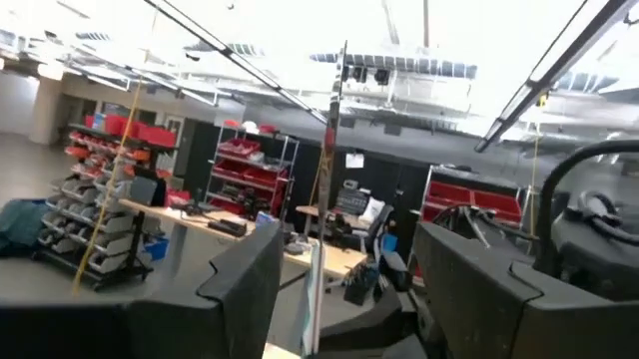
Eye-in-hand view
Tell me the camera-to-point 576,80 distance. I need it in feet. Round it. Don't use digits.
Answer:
Ten feet.
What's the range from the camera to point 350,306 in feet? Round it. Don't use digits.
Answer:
Eleven feet.
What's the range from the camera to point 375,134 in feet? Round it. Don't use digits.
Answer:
Seventeen feet.
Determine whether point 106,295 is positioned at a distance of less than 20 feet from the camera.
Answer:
Yes.
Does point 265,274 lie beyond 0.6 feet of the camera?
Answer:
No.
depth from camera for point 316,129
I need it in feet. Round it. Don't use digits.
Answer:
Eighteen feet.
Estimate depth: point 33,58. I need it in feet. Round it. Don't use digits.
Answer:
Sixteen feet.
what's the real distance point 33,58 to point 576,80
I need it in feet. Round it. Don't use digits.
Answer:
Twenty-four feet.
